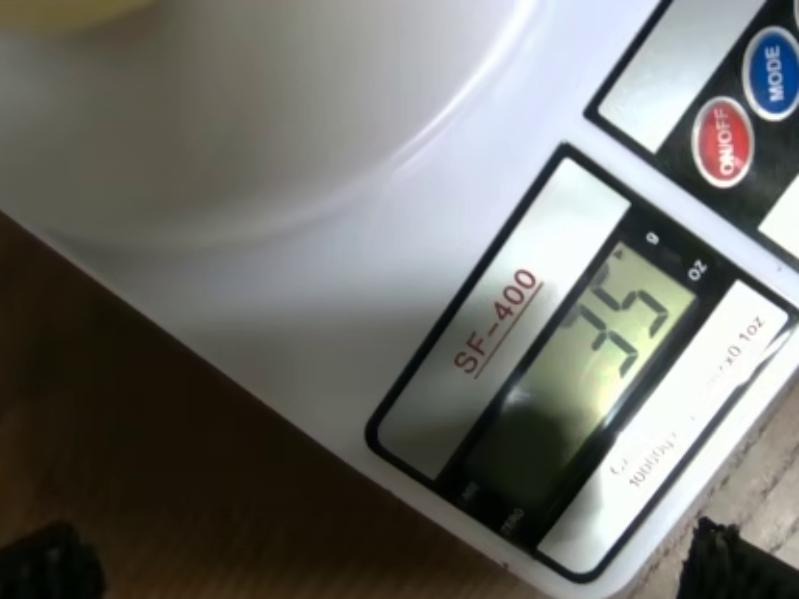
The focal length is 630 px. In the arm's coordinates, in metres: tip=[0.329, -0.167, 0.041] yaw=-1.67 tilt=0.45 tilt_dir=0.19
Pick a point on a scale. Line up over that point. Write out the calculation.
Scale: at (580, 214)
Going straight down, the gripper lands at: (410, 516)
Error right in the image: about 0.031 m
Error up in the image: about 0.058 m
Image right, in the arm's axes = (cos(yaw), sin(yaw)) = (cos(-1.67), sin(-1.67)) = (-0.099, -0.995)
Image up, in the arm's axes = (-sin(yaw), cos(yaw)) = (0.995, -0.099)
Move = error right * image right + error up * image up = 0.031 * (-0.099, -0.995) + 0.058 * (0.995, -0.099) = (0.055, -0.037) m
New position = tip + move = (0.329, -0.167) + (0.055, -0.037) = (0.384, -0.204) m
Distance to move = sqrt(0.055^2 + (-0.037)^2) = 0.066 m
Lined up before moving (within 0.02 m)? 0.066 >= 0.02, so no
